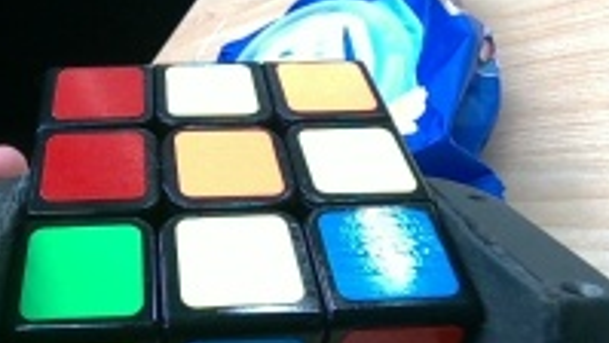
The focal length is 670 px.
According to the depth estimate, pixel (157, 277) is 79 millimetres from the camera.
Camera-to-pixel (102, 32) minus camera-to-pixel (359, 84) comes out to 1053 millimetres.
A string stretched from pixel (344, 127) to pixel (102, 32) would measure 1154 millimetres.
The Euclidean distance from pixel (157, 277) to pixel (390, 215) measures 32 millimetres.
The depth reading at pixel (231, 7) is 521 millimetres.
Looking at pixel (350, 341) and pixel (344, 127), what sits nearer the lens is pixel (350, 341).
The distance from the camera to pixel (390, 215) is 93 millimetres.
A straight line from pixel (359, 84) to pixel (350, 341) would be 50 millimetres long.
